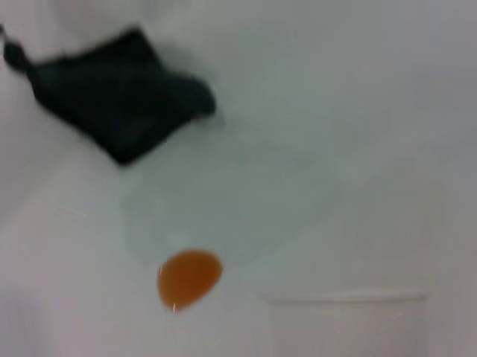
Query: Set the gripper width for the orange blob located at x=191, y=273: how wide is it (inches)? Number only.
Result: 1.6
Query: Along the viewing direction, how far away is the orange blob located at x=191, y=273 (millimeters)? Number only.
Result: 273
